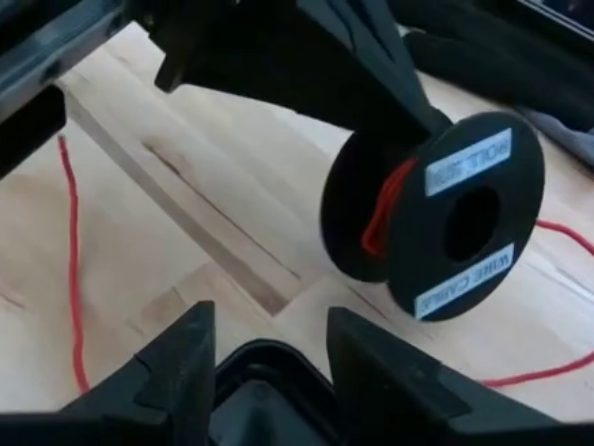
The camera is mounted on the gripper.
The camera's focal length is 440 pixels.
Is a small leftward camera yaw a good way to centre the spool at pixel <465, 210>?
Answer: no
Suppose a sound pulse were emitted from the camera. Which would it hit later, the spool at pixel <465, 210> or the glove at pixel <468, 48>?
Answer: the glove
